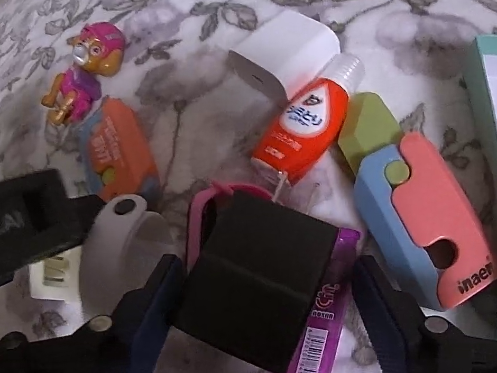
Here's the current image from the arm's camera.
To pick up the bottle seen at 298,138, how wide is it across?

1.0 inches.

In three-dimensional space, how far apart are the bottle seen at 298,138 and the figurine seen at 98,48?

6.3 inches.

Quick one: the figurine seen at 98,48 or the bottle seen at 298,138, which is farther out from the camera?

The figurine.

